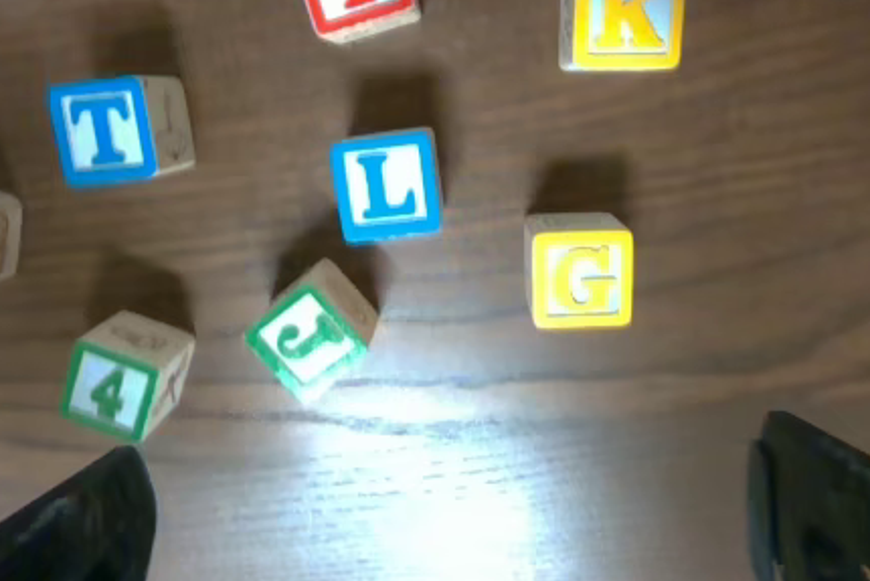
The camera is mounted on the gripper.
Find the distance between the green cube at <310, 337> and the camera.
~20.9 cm

Would the green cube at <310, 337> make it through a 2 cm-wide passage? Write 1 for yes and 0 for no.
0

